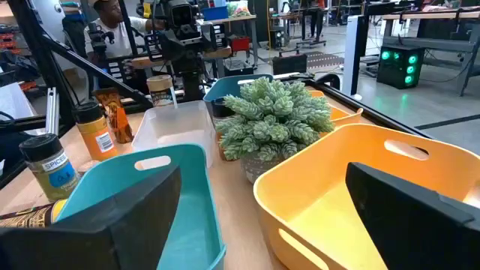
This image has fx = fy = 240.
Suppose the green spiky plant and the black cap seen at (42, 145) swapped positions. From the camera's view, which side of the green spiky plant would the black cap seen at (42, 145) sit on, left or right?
right
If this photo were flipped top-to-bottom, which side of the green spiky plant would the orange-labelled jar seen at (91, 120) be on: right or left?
left
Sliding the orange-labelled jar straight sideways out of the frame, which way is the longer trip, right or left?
right
